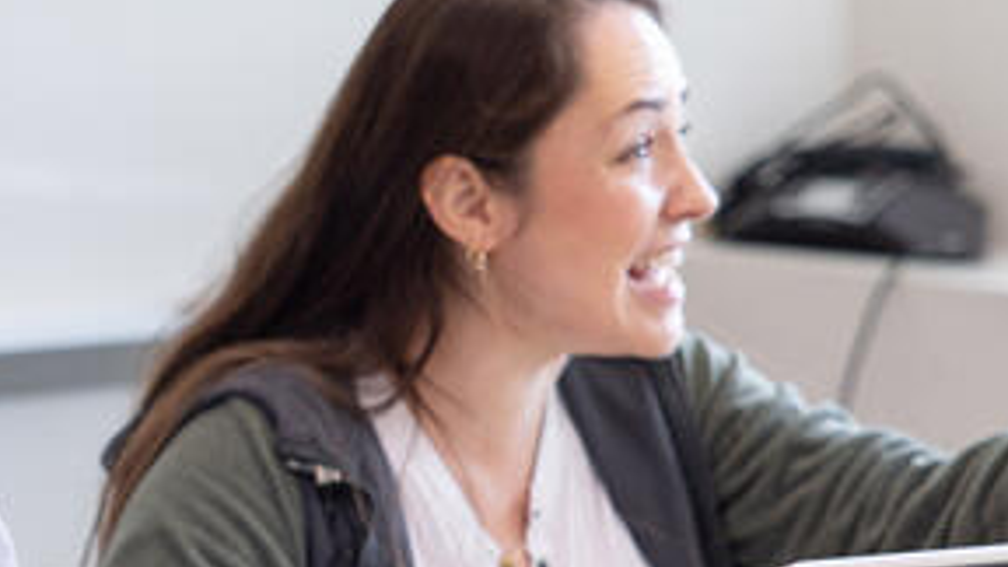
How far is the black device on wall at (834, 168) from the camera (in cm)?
371.3
